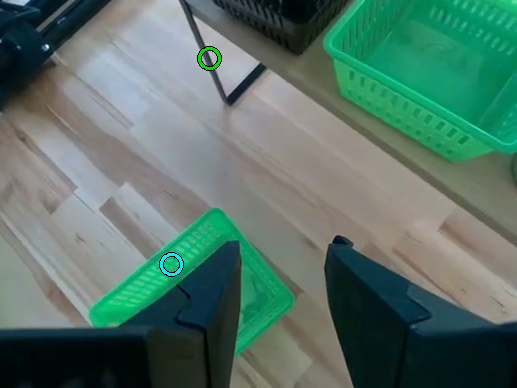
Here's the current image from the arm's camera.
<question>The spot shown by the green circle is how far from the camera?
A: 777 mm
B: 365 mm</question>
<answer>B</answer>
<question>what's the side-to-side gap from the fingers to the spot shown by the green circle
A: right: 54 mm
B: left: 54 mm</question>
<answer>B</answer>
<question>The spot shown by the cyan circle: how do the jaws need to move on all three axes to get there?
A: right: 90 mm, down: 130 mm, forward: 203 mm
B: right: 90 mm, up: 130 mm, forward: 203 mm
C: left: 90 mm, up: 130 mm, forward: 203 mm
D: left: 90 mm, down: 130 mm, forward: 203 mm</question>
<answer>D</answer>
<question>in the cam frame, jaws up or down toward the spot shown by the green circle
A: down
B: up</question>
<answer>B</answer>
